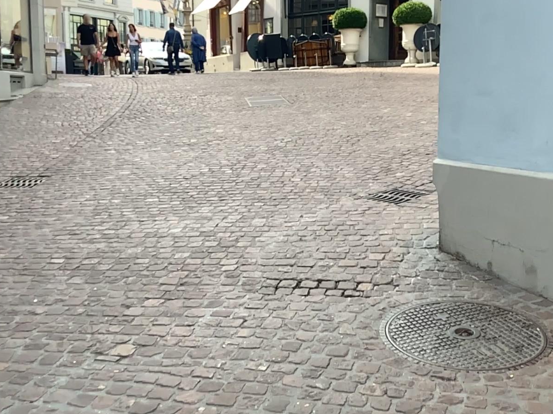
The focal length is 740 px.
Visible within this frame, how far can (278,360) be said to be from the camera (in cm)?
313

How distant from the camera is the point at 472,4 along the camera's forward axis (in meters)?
3.89

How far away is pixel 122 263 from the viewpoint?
455cm

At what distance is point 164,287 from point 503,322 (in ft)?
5.91

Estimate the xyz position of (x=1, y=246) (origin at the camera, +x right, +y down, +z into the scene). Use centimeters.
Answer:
(-186, 26, 512)

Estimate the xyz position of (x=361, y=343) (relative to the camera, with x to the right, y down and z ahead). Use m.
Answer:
(0.37, 0.60, 3.25)

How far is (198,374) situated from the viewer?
3.05 metres

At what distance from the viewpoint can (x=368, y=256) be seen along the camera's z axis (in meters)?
4.36

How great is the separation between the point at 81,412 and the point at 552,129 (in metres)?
2.44

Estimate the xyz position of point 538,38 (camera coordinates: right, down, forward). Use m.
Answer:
(1.28, -0.83, 3.51)

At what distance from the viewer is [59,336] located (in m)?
3.53

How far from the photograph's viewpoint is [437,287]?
3843mm

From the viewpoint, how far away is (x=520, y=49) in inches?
143

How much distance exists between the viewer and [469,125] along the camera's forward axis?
4.00 metres
